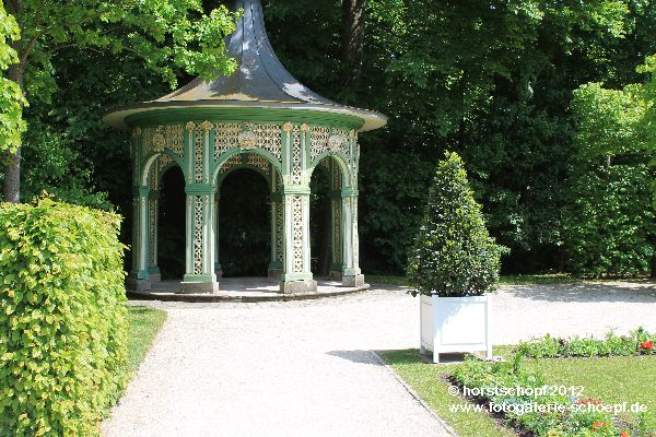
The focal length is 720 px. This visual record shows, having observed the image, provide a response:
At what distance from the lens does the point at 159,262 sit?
20.3m

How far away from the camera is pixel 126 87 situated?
1933 cm

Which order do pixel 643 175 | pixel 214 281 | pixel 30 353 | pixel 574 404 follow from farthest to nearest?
pixel 643 175 > pixel 214 281 > pixel 574 404 > pixel 30 353

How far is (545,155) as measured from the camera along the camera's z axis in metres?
22.2

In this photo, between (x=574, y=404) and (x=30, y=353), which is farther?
(x=574, y=404)

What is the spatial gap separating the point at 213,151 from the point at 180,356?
6725mm

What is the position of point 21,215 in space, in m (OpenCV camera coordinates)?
(-2.16, -0.02, 5.06)

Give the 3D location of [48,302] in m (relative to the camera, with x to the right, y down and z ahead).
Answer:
(-1.91, 0.57, 4.91)

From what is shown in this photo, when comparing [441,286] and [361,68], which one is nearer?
[441,286]

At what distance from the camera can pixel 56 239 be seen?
16.4ft

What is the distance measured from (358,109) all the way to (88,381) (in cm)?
1124

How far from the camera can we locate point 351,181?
1636 centimetres

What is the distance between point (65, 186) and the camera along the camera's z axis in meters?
16.5

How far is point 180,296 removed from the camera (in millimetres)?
14461

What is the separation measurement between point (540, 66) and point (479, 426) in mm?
17512

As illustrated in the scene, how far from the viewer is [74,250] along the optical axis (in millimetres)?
5316

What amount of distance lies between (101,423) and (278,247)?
13267 mm

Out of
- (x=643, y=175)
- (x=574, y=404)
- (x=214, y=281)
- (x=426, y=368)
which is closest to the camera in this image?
(x=574, y=404)

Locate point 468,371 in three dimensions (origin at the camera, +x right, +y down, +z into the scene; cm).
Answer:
(142, 156, 728)

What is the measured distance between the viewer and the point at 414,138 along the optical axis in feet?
74.6

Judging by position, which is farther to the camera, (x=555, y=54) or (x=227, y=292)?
(x=555, y=54)

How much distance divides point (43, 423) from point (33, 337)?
58cm

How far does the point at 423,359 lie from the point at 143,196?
9488 millimetres
